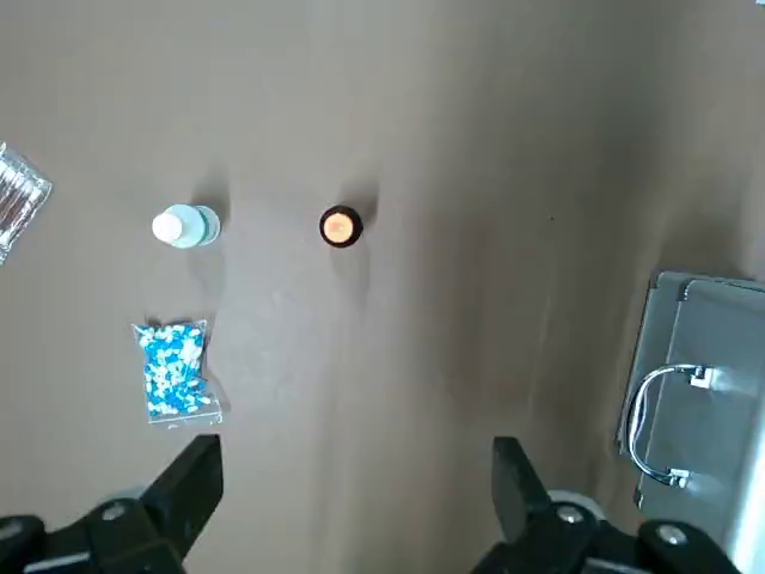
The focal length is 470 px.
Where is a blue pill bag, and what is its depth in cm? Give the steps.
Pixel: (182, 400)
Edges: (169, 324), (186, 422)
Size in pixels = sqrt((186 - 169)^2 + (422 - 324)^2) = 99 px
Real size ≈ 12.9 cm
Depth = focal length * real size / size in pixels = 470 * 12.9 / 99 = 61.2 cm
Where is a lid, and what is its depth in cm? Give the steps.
Pixel: (165, 226)
Edges: (153, 220), (181, 234)
Size in pixels = sqrt((181 - 153)^2 + (234 - 220)^2) = 31 px
Real size ≈ 2.9 cm
Depth = focal length * real size / size in pixels = 470 * 2.9 / 31 = 44.0 cm
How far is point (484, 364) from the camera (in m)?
0.590
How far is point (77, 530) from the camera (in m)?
0.096
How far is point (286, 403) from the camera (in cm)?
59.1
